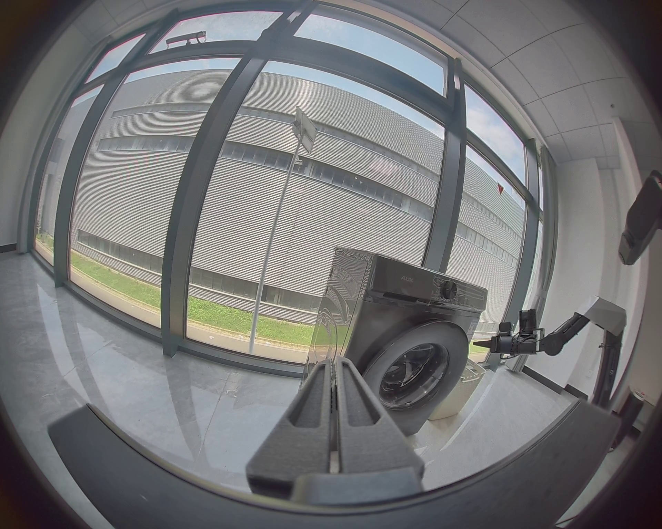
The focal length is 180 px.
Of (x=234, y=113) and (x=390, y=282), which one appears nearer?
(x=390, y=282)

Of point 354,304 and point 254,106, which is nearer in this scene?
point 354,304

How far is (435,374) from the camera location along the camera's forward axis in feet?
1.997

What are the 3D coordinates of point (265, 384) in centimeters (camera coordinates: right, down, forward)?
(-36.2, 69.2, 87.5)

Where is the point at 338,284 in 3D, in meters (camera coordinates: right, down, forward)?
(0.032, 0.075, 0.644)

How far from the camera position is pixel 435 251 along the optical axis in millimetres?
1065

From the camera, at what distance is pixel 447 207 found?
1.021 m

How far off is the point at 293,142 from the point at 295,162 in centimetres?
12.8

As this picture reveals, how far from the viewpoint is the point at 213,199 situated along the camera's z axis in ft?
2.856

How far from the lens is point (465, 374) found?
92.6 centimetres

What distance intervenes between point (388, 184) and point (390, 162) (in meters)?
0.154

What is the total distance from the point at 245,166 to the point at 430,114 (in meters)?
1.397

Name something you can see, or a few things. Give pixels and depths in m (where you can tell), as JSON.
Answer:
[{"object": "white wall", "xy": [587, 248]}, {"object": "machine", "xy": [407, 324], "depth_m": 0.513}]

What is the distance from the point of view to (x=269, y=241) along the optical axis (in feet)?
3.144

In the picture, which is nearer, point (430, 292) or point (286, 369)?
point (430, 292)

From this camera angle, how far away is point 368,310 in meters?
0.469

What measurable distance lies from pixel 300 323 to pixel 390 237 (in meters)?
0.765

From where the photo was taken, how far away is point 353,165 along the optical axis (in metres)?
0.989
